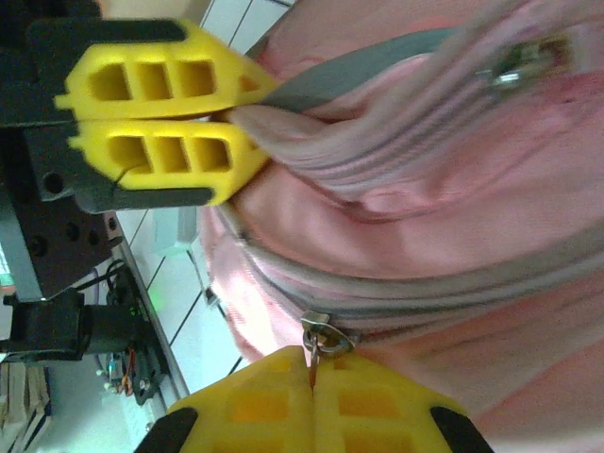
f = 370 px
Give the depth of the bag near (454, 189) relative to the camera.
I'd estimate 88 mm.
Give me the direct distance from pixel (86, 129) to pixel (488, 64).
Best guess: 102 mm.
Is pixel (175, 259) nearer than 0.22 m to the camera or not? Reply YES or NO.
NO
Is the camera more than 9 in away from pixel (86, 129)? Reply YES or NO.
NO
